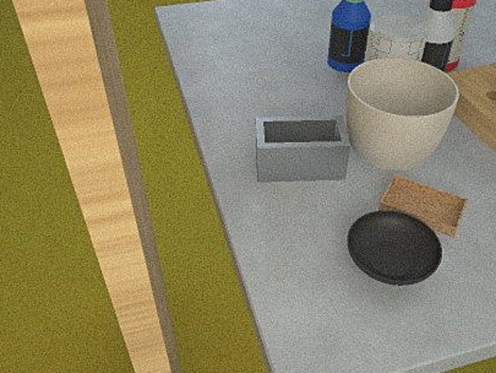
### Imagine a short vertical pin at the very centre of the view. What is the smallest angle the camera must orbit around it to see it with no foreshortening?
About 43 degrees.

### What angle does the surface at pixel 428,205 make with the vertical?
About 90 degrees.

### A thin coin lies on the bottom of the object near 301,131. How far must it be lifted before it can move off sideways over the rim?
About 4.3 cm.

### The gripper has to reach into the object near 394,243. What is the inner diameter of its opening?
About 9.0 cm.

